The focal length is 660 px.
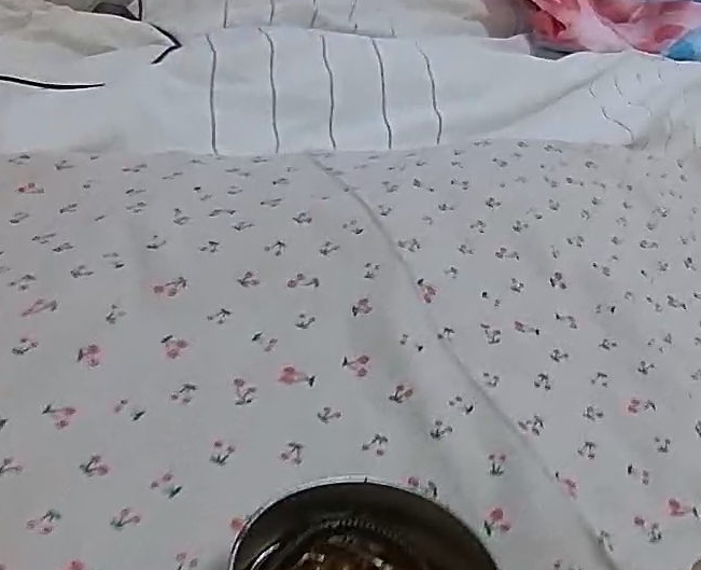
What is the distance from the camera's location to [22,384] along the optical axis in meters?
0.284

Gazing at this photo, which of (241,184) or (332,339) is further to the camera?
(241,184)

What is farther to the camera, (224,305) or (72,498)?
(224,305)

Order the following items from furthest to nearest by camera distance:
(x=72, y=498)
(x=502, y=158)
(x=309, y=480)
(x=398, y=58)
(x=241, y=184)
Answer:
(x=398, y=58)
(x=502, y=158)
(x=241, y=184)
(x=309, y=480)
(x=72, y=498)

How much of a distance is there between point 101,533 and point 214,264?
186mm

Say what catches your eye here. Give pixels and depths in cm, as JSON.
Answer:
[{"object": "striped duvet", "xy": [3, 68], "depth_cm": 55.5}, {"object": "white bedsheet", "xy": [111, 391], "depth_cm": 30.2}]

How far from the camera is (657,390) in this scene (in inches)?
14.68

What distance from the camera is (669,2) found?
1.074m

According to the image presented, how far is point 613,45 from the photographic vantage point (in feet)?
2.877

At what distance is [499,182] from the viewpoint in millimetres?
539

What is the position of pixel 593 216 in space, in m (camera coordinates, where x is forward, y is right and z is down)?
(0.543, 0.204, -0.065)

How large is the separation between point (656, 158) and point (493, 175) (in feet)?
0.890

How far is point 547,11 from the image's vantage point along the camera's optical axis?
879 millimetres

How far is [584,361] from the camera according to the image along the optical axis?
0.391 m

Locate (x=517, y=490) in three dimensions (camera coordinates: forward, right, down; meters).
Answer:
(0.296, 0.079, 0.096)

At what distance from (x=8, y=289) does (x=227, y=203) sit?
0.165 metres

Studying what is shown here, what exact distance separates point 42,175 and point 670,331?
1.510 feet

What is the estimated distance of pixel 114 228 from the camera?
39.7 cm
